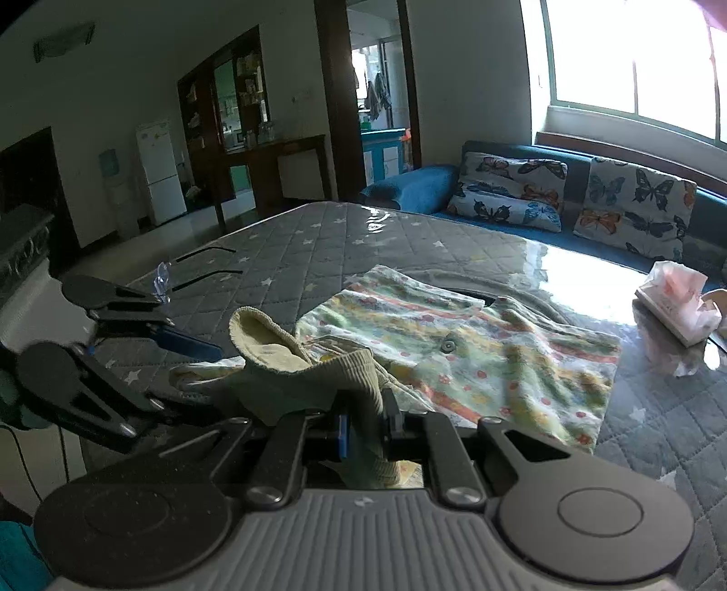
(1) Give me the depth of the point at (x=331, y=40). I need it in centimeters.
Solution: 203.2 cm.
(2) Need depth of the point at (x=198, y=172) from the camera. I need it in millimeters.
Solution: 4009 mm.
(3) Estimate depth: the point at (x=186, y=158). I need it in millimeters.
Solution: 3916 mm.
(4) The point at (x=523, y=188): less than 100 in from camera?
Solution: Yes.
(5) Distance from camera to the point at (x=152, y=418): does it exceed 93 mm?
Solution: Yes.
